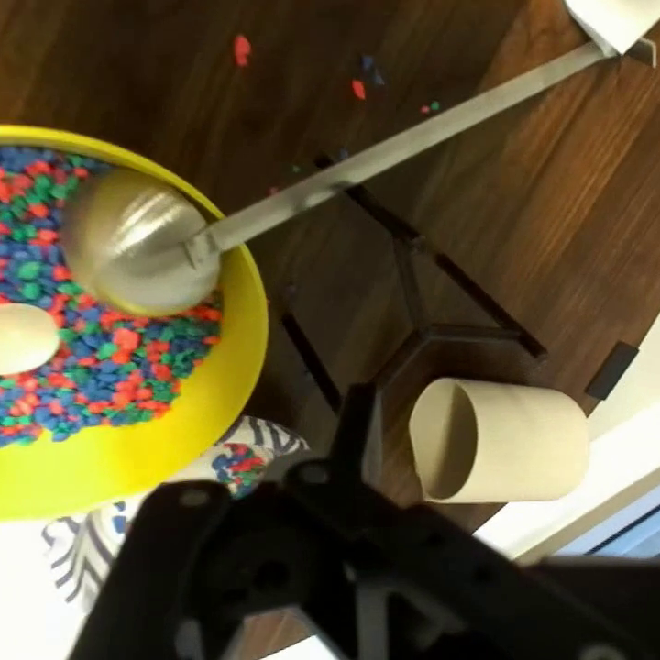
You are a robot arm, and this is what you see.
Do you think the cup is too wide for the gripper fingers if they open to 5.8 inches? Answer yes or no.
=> no
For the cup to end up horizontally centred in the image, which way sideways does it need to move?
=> left
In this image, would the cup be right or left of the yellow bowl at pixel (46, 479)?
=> right
